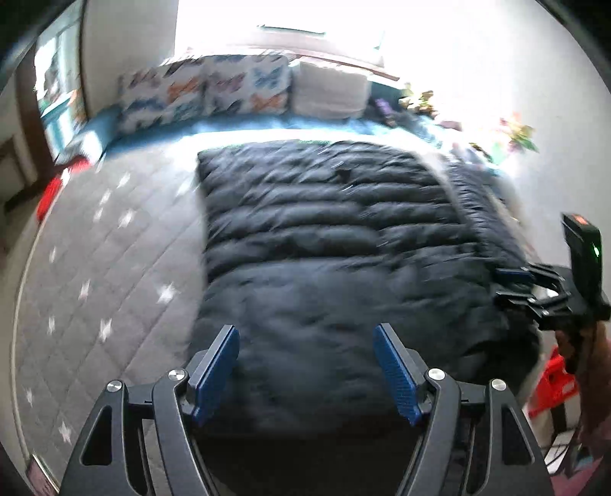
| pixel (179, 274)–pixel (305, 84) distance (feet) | 5.7 |
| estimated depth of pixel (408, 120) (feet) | 5.8 |
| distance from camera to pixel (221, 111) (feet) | 4.3 |
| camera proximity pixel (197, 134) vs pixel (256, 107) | pixel (197, 134) |
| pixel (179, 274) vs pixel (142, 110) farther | pixel (142, 110) |
